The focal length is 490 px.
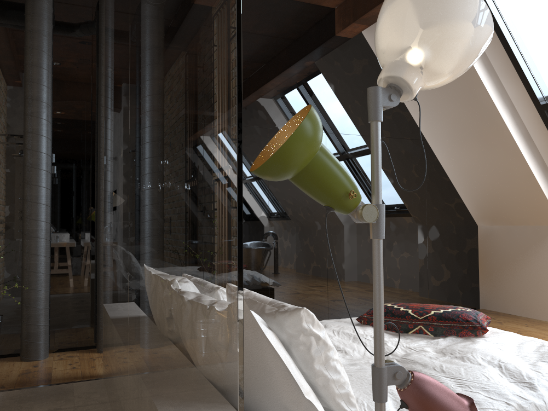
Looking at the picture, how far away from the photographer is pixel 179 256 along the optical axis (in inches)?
46.0

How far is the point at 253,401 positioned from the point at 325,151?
0.92 m

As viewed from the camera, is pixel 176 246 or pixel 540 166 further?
pixel 540 166

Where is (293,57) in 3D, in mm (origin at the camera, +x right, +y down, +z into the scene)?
(204, -1528, 5015)

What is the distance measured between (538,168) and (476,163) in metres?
0.64

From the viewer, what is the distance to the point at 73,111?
4.15 metres

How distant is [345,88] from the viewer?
5252 millimetres

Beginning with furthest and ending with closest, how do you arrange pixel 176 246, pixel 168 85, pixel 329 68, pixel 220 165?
1. pixel 329 68
2. pixel 168 85
3. pixel 176 246
4. pixel 220 165

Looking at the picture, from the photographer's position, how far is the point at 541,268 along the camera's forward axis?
5.14 m

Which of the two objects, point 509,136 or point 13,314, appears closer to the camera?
point 13,314

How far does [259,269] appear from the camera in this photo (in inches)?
188

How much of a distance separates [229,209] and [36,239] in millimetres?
3438

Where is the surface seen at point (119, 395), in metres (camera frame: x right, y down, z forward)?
(-0.75, 0.93, 2.37)

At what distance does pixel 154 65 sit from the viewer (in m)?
1.51

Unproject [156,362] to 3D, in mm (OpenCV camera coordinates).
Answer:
(-346, 462, 1434)

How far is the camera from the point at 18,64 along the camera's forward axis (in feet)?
13.1

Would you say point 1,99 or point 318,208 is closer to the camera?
point 1,99

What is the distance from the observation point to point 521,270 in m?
5.36

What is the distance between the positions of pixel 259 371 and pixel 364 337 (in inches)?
55.7

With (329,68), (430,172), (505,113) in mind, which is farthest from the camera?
(430,172)

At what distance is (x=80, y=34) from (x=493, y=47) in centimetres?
372

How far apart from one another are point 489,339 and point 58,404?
96.5 inches

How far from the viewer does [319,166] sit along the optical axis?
95 cm
